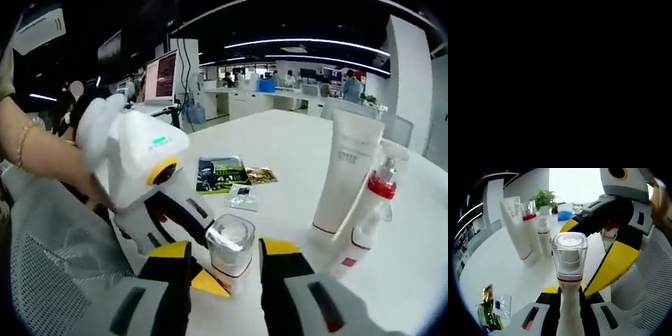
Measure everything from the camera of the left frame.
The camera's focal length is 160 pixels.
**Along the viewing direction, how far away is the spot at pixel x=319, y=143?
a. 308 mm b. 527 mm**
b.

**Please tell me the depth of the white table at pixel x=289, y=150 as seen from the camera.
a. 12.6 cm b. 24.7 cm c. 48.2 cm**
c.

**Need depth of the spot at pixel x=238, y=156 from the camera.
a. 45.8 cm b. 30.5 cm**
a.

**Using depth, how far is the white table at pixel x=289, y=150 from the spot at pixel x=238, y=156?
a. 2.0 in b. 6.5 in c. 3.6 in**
b.

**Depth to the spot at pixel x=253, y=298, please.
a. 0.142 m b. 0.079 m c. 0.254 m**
a.

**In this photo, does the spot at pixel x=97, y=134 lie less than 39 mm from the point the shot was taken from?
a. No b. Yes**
a.

